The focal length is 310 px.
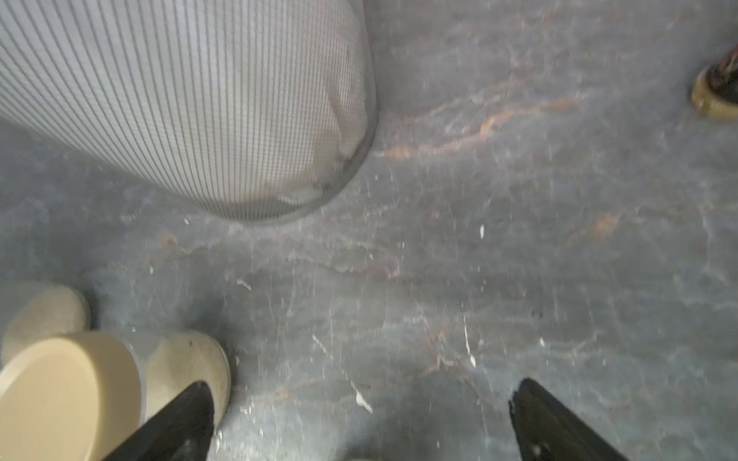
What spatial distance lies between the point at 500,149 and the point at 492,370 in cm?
16.2

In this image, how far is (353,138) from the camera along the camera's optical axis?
256 mm

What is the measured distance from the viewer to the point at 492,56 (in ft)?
0.932

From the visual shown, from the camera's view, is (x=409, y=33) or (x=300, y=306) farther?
(x=409, y=33)

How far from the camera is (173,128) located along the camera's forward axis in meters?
0.143

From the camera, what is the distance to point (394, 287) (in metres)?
0.250

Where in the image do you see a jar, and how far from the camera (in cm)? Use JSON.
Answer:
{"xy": [54, 408], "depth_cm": 15.6}

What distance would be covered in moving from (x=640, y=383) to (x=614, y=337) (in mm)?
28

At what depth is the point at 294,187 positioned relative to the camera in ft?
0.782

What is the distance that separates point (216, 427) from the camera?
0.250 metres

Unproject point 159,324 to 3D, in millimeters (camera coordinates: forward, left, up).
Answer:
(282, 190, -79)

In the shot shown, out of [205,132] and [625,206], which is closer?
[205,132]

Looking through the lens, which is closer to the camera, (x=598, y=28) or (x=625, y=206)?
(x=625, y=206)

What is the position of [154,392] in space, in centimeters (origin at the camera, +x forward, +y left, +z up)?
(18.5, 12.7, -8.9)

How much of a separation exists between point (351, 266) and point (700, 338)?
23.8 centimetres

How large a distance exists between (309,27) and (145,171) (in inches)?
4.68

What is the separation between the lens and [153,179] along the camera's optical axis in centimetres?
18.9

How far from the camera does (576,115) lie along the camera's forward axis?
25.6 centimetres
